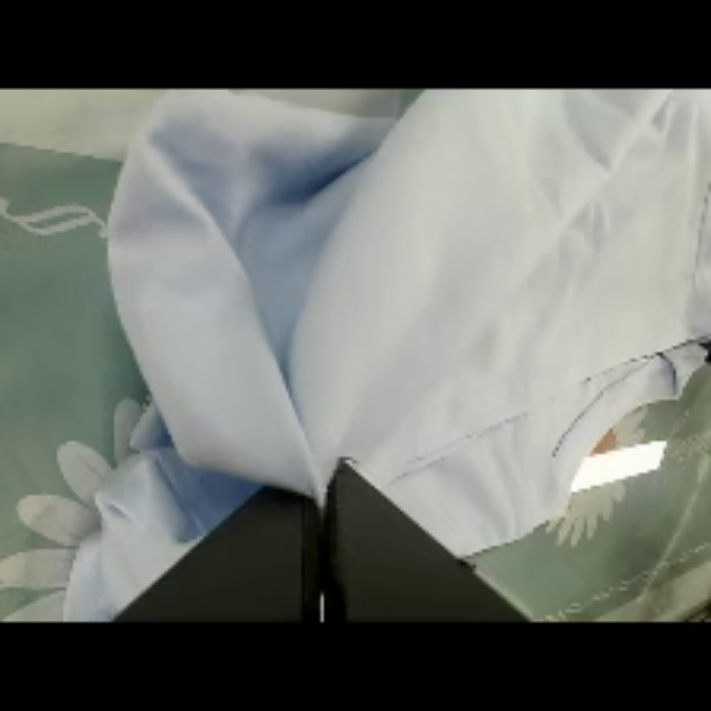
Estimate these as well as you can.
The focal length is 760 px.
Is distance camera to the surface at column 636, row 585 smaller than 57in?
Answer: Yes.
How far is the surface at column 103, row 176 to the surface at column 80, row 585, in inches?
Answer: 5.1
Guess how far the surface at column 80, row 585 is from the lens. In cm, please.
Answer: 24.6
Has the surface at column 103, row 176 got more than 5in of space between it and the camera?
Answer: Yes.
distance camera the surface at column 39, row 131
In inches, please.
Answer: 8.2
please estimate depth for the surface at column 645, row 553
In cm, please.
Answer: 58.4
